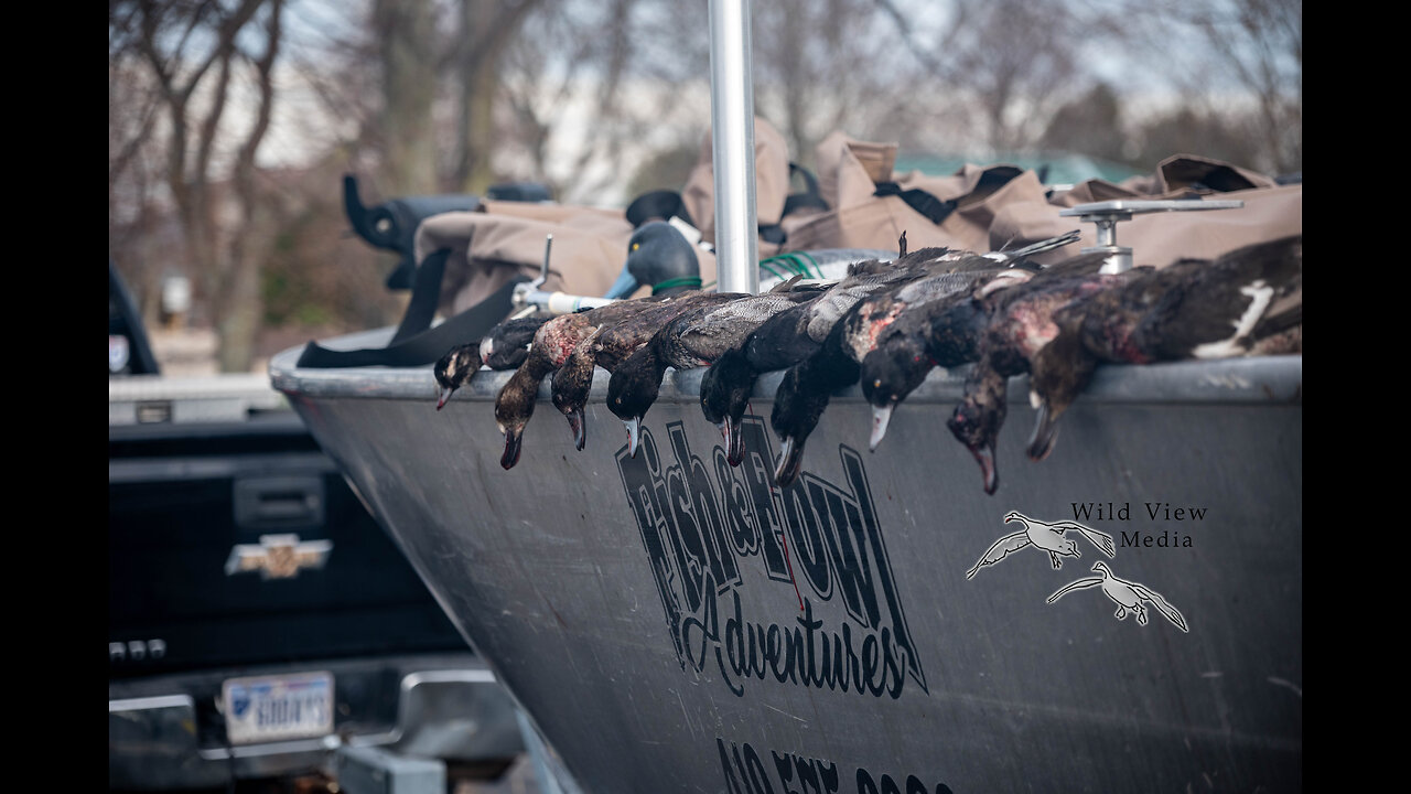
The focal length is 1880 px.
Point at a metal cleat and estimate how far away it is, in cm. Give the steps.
Position in the image: (1127, 212)
Edges: (1058, 214), (1243, 202)
Apparent size = √((1243 - 1058)² + (214 - 202)²) = 185 px
Physical size ≈ 28.3 cm
Depth = focal length · physical size / apparent size = 1880 · 28.3 / 185 = 287.6 cm
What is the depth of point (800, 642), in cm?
312.1
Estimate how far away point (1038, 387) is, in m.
2.515
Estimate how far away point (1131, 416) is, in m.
2.533
